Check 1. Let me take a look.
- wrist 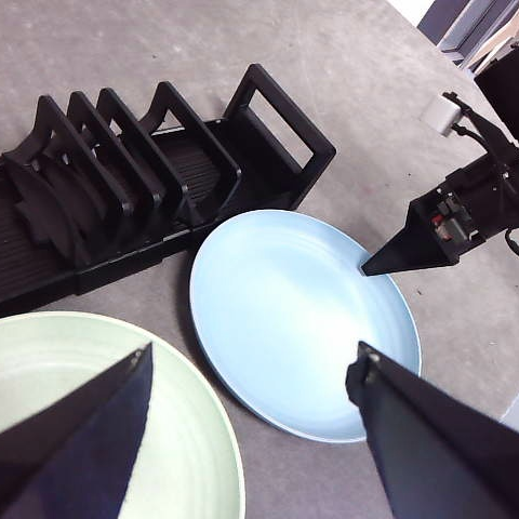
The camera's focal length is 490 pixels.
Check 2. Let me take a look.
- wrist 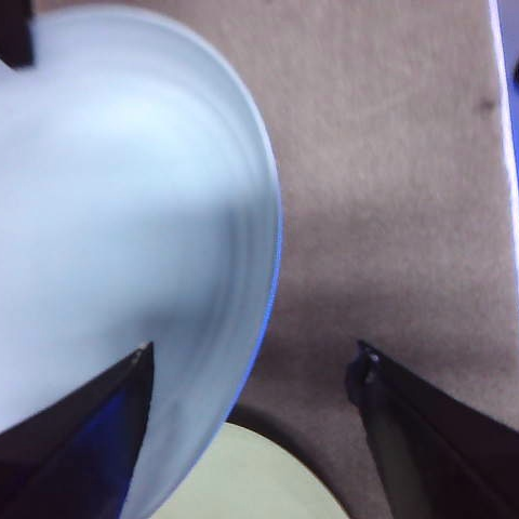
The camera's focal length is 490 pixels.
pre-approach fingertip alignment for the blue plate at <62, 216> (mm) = left: 86; up: 13
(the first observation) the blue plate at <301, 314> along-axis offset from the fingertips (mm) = 257
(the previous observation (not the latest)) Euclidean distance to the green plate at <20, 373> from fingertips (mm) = 216
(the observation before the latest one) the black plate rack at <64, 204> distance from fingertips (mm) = 272
